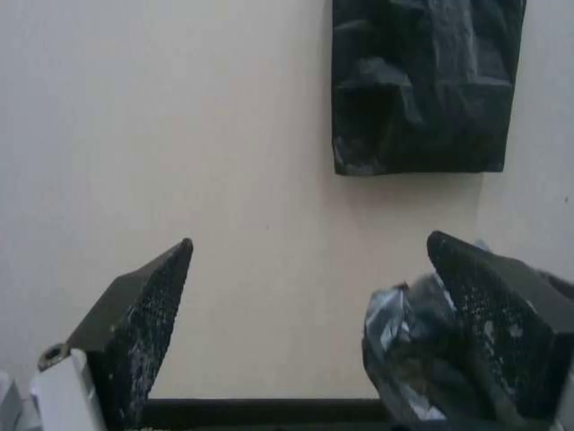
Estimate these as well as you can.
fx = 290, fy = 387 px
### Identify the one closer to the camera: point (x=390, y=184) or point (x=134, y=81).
point (x=134, y=81)

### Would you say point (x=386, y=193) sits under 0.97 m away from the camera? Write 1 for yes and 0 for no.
1

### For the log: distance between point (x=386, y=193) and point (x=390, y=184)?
0.014 m

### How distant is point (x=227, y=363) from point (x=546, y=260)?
0.640 m

